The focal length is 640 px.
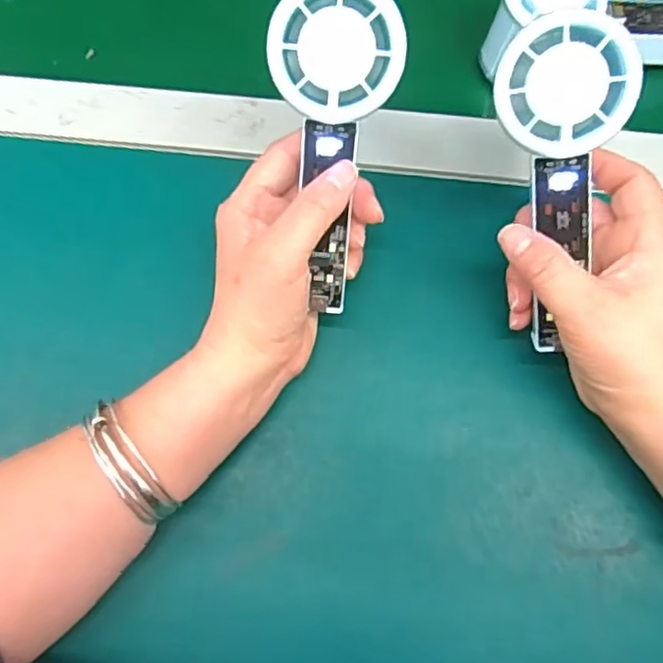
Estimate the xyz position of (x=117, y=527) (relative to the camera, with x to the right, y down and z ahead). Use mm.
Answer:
(-100, 91, 297)

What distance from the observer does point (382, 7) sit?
26.4 cm

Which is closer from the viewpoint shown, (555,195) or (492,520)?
(555,195)

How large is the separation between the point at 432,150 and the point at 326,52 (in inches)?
5.40

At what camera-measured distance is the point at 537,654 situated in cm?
32.2

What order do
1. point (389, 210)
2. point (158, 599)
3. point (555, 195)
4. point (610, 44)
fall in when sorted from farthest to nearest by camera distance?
point (389, 210) → point (158, 599) → point (555, 195) → point (610, 44)

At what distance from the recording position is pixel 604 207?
0.32 metres

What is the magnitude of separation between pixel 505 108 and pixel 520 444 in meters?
0.18

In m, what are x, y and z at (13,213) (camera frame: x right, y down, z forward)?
(-0.199, -0.074, 0.395)

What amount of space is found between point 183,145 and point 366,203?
0.14 meters

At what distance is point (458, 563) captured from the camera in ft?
1.09

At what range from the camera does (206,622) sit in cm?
32.9

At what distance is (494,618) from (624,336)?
157 mm

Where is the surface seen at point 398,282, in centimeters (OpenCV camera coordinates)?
(3.8, -2.8, 36.6)

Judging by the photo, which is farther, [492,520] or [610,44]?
[492,520]

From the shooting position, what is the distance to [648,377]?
289 mm

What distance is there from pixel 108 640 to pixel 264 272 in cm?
20.7

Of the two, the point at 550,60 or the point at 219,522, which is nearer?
the point at 550,60

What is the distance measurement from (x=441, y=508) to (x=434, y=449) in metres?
0.03

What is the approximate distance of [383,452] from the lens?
0.35m

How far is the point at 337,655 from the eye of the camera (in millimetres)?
324

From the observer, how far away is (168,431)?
29.7 cm

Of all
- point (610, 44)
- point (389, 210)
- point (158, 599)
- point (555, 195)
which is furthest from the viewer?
point (389, 210)
